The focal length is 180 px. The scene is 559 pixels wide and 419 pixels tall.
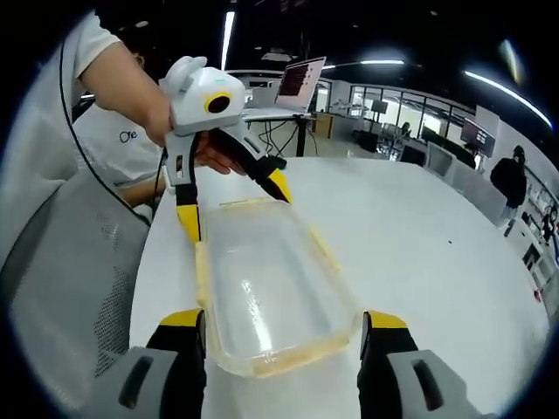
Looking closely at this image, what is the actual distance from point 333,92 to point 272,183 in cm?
690.8

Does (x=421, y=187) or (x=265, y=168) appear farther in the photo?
(x=421, y=187)

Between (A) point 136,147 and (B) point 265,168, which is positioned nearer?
(B) point 265,168

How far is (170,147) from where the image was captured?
0.16 meters

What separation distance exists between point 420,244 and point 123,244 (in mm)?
529

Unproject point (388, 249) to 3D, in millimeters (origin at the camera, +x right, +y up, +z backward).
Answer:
(181, -46, -269)

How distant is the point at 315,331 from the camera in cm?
13.6

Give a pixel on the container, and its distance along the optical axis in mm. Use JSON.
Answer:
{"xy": [262, 288], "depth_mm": 175}

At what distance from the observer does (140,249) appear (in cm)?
24.5

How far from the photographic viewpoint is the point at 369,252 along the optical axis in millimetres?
262

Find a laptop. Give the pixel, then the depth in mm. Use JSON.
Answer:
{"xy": [301, 78], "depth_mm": 557}

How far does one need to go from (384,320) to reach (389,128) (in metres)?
5.67

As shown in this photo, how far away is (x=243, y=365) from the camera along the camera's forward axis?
0.355 ft

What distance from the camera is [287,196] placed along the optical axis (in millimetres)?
226

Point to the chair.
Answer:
(61, 288)

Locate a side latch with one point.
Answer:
(323, 249)

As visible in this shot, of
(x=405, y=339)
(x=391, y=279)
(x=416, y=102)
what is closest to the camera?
(x=405, y=339)

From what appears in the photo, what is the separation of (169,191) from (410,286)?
0.33 meters

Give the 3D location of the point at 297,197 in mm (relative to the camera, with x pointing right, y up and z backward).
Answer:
(35, 50, -380)

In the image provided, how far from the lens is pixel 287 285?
17.8cm

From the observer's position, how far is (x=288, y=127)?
3.72 metres
